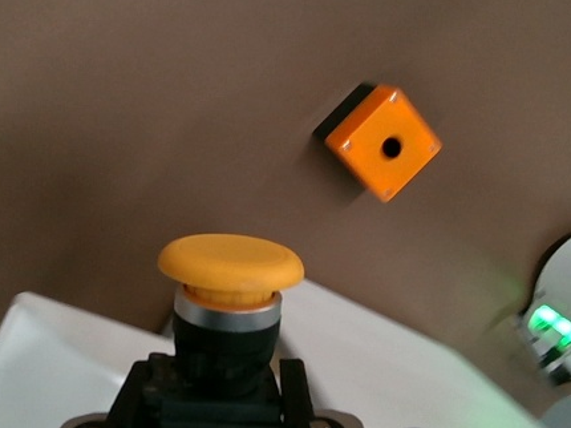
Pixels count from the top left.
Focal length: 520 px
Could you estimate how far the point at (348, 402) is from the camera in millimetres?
around 337 millimetres

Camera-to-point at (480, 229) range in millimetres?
around 612 millimetres

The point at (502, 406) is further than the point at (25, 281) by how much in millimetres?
around 102 millimetres

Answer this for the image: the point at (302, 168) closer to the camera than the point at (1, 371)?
no

